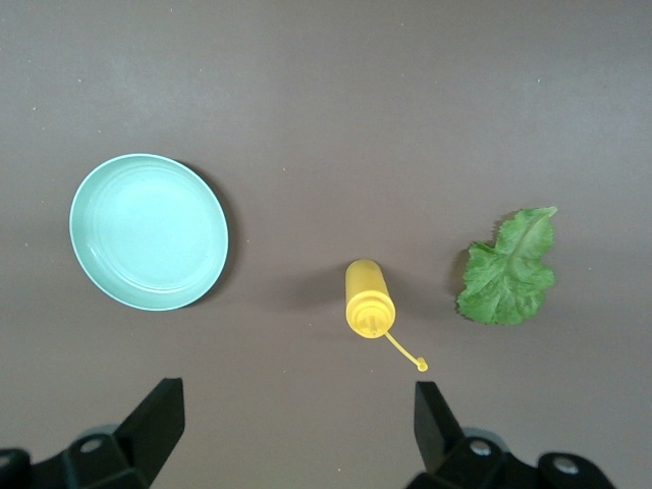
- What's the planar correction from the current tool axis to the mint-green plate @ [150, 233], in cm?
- Left 21.5 centimeters, up 3.6 centimeters
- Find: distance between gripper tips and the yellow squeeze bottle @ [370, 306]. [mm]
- 211 millimeters
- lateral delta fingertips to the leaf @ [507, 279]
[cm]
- Right 24.4 centimeters
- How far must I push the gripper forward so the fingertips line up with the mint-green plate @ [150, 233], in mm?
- 350 millimeters
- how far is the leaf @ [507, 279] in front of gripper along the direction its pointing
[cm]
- 33.7 centimeters
